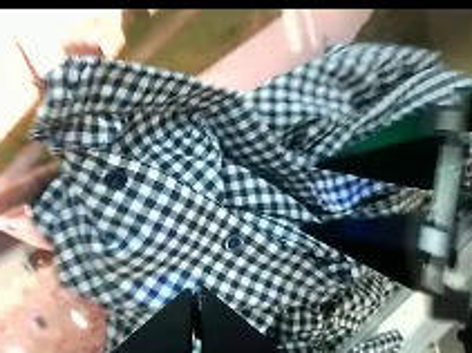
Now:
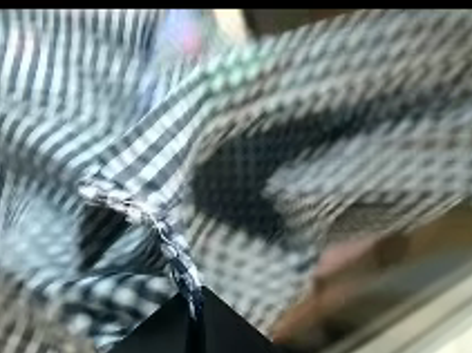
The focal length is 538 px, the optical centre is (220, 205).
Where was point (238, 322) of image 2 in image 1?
on the gripper
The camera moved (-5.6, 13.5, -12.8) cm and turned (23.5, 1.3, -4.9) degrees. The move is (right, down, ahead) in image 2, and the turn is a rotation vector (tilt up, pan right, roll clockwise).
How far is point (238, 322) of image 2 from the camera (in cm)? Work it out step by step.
In image 1: it moves with the camera, so can't triangulate
Depth ≈ 13.0 cm
